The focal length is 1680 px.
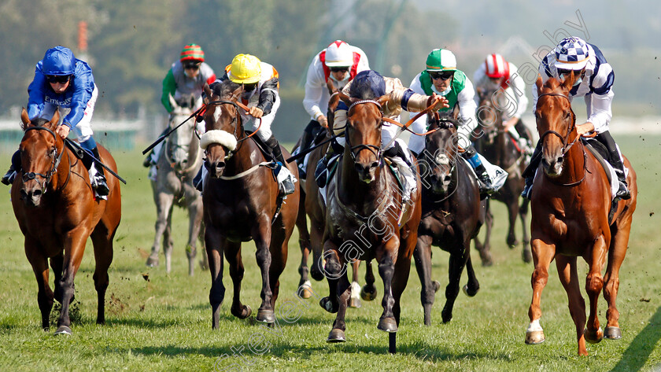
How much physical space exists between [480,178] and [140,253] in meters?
8.46

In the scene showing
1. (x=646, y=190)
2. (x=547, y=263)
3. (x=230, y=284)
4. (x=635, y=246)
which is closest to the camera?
(x=547, y=263)

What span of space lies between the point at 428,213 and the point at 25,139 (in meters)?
4.33

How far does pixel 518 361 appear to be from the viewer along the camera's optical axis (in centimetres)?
1276

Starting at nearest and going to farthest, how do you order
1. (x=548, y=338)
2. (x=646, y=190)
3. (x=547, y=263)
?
1. (x=547, y=263)
2. (x=548, y=338)
3. (x=646, y=190)

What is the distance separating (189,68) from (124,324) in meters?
7.91

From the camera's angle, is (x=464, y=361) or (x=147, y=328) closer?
(x=464, y=361)

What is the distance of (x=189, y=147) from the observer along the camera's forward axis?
74.2ft

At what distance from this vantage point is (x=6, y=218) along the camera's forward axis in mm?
33750

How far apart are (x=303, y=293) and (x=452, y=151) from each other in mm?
3941

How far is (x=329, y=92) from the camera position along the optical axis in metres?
17.6

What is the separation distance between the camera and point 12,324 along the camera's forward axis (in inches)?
583

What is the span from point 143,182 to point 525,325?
35830 mm

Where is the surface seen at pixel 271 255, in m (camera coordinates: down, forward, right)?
(0.67, 16.25, -0.57)

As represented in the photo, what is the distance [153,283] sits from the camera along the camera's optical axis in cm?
2034

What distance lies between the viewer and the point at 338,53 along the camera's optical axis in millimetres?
16734

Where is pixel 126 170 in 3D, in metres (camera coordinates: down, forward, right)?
(-0.53, 56.25, -6.85)

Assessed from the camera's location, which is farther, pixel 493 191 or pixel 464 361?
pixel 493 191

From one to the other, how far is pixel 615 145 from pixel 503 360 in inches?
105

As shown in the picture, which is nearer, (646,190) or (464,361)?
(464,361)

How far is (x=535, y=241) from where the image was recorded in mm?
12547

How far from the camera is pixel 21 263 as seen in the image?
23.0 m

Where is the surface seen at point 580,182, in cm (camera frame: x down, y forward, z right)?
(-3, 1250, 186)
